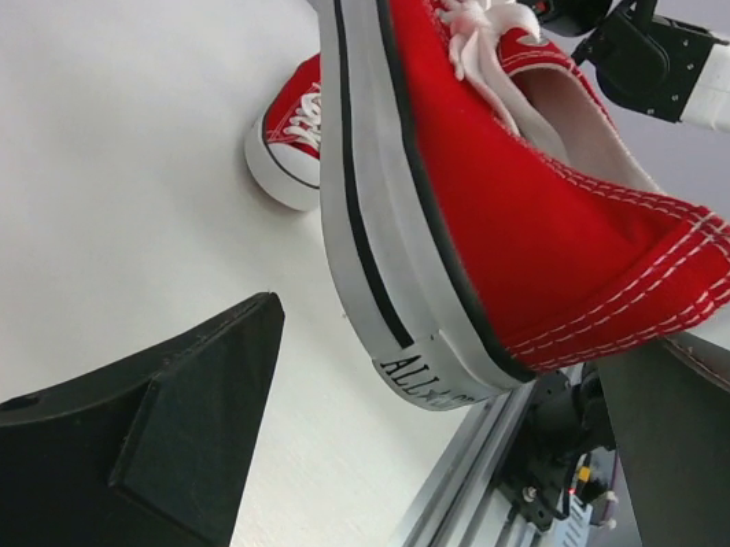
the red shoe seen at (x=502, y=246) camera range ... 10.9cm
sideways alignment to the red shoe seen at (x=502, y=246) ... right: 1.4cm
